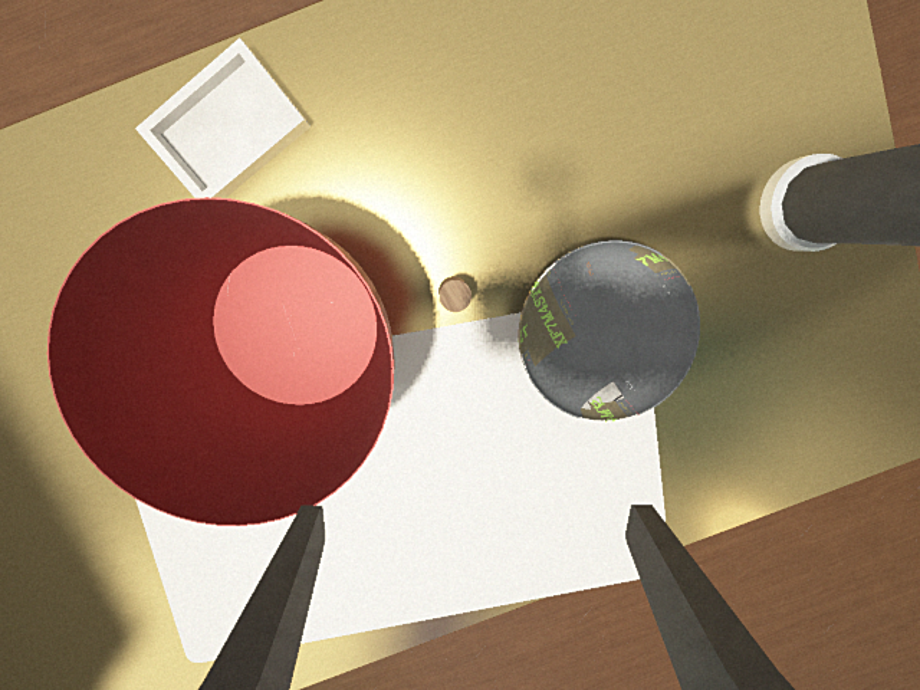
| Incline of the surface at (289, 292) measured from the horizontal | 0° |
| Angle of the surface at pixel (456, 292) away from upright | 90° |
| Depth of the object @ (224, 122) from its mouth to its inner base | 1.9 cm |
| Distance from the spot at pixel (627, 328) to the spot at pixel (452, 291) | 18.9 cm |
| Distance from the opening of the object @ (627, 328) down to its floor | 4.3 cm |
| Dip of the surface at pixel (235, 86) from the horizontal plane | 0° |
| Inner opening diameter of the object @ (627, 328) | 16.6 cm |
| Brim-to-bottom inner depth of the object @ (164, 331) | 17.8 cm |
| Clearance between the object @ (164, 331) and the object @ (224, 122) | 4.8 cm |
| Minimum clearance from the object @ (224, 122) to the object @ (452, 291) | 18.4 cm |
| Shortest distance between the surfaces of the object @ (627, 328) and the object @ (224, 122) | 24.6 cm |
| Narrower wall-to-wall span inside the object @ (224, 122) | 6.4 cm |
